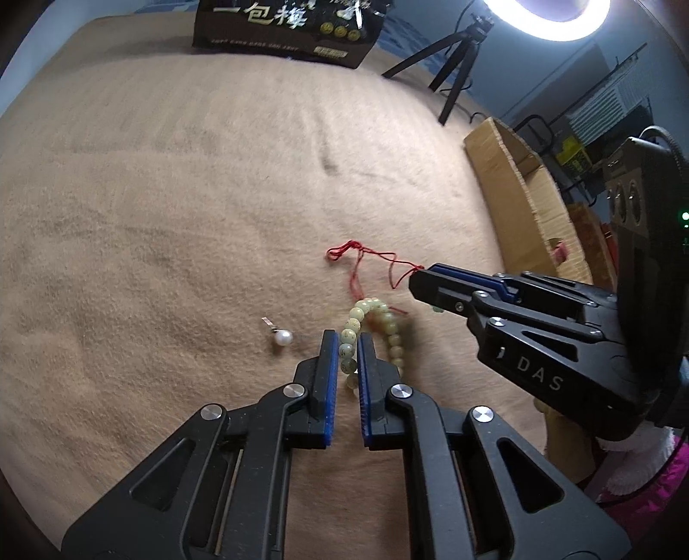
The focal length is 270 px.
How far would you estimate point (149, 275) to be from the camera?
0.115 m

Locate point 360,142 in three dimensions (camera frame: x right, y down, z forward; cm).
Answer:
(1.4, -12.1, 22.9)

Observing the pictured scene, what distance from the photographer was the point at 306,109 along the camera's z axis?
0.714 ft

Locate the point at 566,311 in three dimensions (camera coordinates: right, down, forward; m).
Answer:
(0.121, 0.022, 0.107)

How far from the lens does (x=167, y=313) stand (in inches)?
4.50

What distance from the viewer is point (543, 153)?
1.329 metres

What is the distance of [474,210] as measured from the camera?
270mm

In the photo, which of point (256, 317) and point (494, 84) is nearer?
point (256, 317)

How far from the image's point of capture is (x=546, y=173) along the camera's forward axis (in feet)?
1.119

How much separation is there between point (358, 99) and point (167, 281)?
0.912 feet

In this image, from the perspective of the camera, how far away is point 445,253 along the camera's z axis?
217 millimetres

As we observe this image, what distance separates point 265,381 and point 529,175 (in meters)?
0.505

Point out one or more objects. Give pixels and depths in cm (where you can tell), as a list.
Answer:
- pearl earring (281, 336): 13.4 cm
- tan blanket (172, 216): 13.2 cm
- pale green bead bracelet (383, 318)

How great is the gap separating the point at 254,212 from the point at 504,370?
0.520ft

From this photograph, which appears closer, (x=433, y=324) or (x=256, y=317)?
(x=256, y=317)

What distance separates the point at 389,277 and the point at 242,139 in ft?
0.496

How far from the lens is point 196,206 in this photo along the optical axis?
14.1cm

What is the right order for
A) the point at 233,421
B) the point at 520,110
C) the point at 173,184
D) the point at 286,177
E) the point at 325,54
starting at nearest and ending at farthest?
the point at 233,421, the point at 173,184, the point at 286,177, the point at 325,54, the point at 520,110
